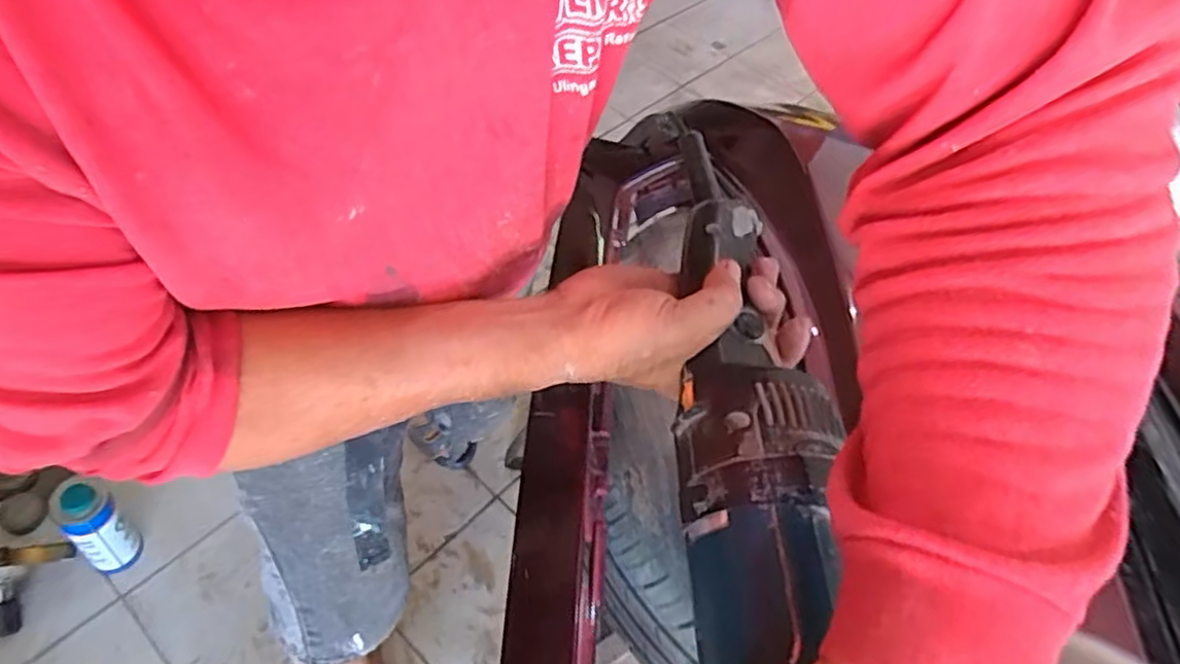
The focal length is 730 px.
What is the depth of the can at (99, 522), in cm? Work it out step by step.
Endpoints: (66, 485), (127, 569)
Real size ≈ 16.9 cm
Apparent size = sqrt((127 - 66)^2 + (569 - 485)^2) = 104 px
Depth = focal length * real size / apparent size = 730 * 16.9 / 104 = 118.6 cm
